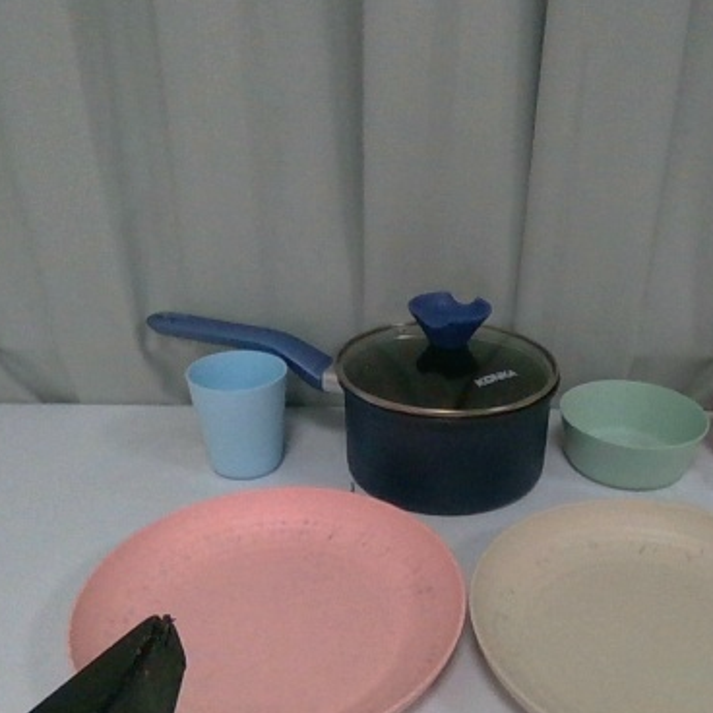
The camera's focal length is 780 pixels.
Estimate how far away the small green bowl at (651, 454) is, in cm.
60.2
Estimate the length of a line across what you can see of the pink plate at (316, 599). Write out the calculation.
True size ≈ 22.0 cm
Edges: (70, 626), (462, 626)
Apparent size = 462 - 70 = 392 px
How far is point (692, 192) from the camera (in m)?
0.606
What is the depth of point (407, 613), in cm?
47.3
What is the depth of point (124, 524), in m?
0.563
